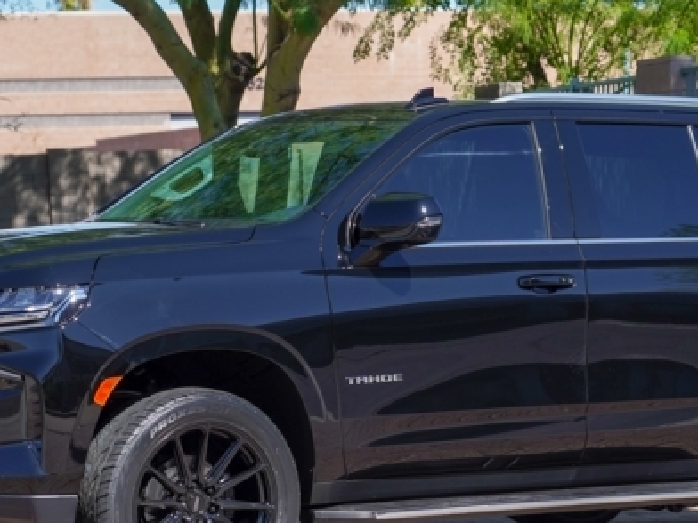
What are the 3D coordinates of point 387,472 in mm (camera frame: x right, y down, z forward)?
(157, 864, 7933)

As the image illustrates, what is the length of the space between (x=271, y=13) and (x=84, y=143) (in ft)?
132

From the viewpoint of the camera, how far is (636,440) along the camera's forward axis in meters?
8.43

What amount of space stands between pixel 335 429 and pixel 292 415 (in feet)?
0.71

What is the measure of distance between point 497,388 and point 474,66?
13.8m

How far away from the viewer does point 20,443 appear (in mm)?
7262

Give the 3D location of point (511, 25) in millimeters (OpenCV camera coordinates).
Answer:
(1616, -2340, 19295)

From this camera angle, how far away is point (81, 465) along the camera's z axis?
7357 millimetres

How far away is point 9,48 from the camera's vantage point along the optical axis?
54.1m

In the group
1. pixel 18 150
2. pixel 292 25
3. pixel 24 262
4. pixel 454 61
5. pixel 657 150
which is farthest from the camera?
pixel 18 150

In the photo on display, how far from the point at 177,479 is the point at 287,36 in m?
8.68

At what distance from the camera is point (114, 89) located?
182ft

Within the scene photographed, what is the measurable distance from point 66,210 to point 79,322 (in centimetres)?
1130

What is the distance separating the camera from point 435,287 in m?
7.95

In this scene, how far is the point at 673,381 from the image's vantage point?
8491 millimetres

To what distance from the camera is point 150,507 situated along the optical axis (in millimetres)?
7495

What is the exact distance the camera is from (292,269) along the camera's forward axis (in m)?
7.70

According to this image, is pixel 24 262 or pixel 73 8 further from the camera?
pixel 73 8

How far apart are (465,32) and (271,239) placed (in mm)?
15757

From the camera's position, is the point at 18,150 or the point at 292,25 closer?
the point at 292,25

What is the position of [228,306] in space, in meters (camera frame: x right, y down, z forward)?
(-0.46, 0.18, 7.51)

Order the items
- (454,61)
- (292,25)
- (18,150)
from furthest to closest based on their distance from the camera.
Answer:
(18,150), (454,61), (292,25)

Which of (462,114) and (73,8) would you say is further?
(73,8)
